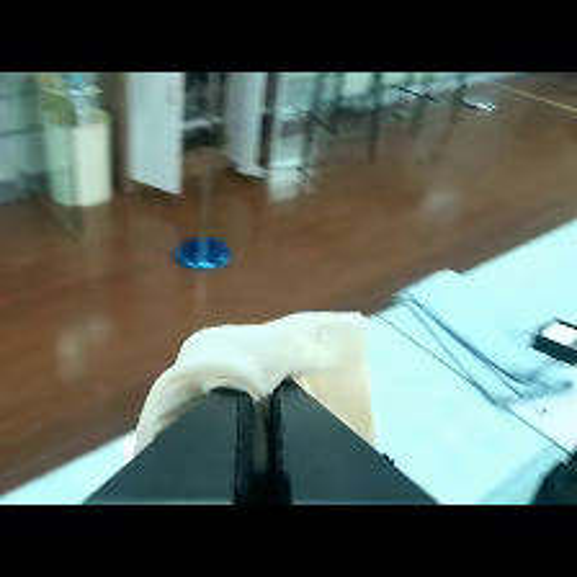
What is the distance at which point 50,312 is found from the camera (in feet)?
7.274

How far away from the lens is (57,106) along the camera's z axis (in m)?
2.541

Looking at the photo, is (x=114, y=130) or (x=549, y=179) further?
(x=549, y=179)

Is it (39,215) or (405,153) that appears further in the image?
(405,153)

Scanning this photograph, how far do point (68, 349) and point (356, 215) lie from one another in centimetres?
156.3

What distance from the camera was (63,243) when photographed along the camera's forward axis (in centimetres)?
260.2

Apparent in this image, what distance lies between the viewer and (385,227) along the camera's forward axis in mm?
2937

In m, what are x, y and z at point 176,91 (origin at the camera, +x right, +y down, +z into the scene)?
(-0.388, -0.872, 2.601)

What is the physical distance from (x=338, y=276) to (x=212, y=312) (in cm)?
58.4

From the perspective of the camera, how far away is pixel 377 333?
114.2 centimetres

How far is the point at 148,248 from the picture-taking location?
261.6 centimetres

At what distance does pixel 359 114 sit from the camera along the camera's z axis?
3994 mm

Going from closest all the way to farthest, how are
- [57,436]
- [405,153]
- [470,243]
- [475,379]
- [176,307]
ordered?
[475,379] < [57,436] < [176,307] < [470,243] < [405,153]

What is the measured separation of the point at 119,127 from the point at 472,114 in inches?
105.34

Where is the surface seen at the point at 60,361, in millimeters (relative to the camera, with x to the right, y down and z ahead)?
(-680, 207, 2020)

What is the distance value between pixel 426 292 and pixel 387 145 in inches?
106.67

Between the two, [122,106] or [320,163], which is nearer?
[122,106]

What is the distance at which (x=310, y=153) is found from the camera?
3.577 m

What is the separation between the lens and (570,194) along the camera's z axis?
3.420m

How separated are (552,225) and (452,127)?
50.79 inches

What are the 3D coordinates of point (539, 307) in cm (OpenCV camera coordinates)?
(54.8, 1.9, 125.1)

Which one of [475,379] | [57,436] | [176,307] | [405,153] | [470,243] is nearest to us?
[475,379]

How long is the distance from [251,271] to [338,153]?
1.373m
